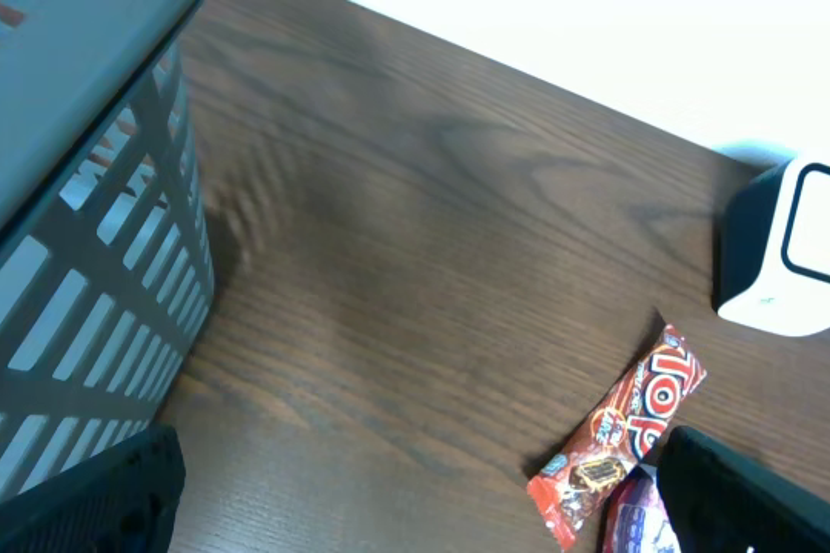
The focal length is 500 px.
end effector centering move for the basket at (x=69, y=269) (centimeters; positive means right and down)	-9, -2
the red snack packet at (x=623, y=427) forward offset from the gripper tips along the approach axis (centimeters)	19
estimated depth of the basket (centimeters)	12
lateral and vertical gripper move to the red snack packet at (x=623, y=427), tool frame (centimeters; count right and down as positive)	14, 17
